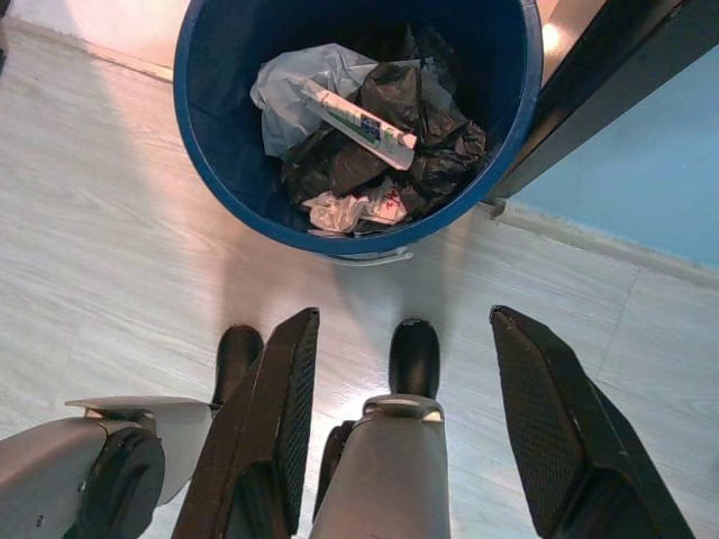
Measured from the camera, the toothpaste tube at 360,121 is 0.429 m away.
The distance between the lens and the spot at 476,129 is 0.434 m.
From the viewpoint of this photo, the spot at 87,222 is 0.683 m away.
